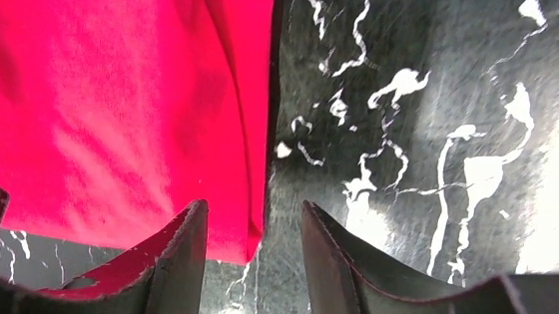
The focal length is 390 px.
With the gripper as reference, the red cloth at pixel (103, 41) sits to the left.
Moving straight along its axis, the tool tip reaches the level of the red cloth at pixel (103, 41) after 2.1 inches.
